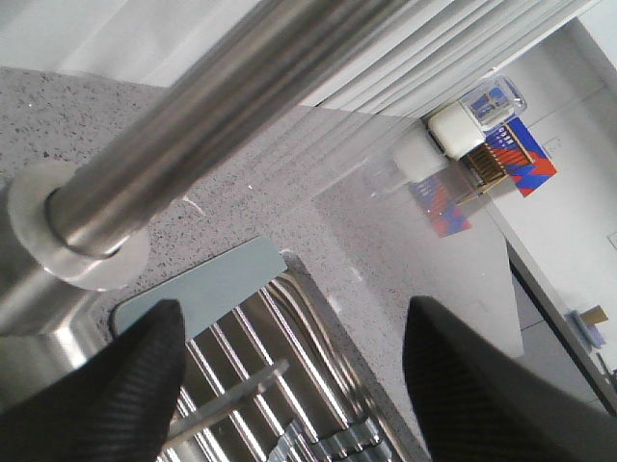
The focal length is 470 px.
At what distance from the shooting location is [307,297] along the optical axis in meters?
0.441

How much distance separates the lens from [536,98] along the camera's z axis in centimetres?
218.9

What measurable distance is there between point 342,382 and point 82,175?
0.353 metres

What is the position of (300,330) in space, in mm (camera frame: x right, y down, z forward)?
(3, 104, 419)

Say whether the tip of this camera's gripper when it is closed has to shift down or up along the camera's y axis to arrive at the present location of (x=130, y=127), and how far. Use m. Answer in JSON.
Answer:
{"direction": "up", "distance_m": 0.051}

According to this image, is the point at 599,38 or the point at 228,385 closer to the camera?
the point at 228,385

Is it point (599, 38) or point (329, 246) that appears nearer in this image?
point (329, 246)

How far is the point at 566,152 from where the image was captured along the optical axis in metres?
2.201

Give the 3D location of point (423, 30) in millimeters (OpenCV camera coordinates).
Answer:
(184, -266, 695)

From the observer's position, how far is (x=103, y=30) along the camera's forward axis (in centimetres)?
30.6

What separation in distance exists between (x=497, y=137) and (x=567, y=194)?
1.623ft

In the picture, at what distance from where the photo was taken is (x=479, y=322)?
2.723 ft

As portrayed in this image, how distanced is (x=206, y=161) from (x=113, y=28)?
0.241 meters

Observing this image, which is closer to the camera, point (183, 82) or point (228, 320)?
point (183, 82)

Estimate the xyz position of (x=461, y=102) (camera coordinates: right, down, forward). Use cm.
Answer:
(59.9, -40.4, 174.2)

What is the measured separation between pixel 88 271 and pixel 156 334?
0.053m

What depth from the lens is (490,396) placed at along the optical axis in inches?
2.96

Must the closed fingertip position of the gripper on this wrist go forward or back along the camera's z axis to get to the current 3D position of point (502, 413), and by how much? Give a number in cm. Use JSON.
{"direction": "back", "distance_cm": 5.0}

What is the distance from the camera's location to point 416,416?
4.39 inches

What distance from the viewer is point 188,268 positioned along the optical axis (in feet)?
1.022

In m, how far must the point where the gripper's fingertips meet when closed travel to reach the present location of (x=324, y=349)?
0.327

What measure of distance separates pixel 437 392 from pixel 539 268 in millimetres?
2487

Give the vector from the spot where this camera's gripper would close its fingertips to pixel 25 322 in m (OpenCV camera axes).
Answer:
(-0.077, 0.001, 0.016)

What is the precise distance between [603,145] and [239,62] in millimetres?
2492

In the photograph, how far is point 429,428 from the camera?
0.103 metres

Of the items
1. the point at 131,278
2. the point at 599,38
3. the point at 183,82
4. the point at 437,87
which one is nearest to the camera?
the point at 183,82

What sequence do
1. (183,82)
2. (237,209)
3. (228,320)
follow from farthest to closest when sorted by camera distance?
(237,209) > (228,320) > (183,82)
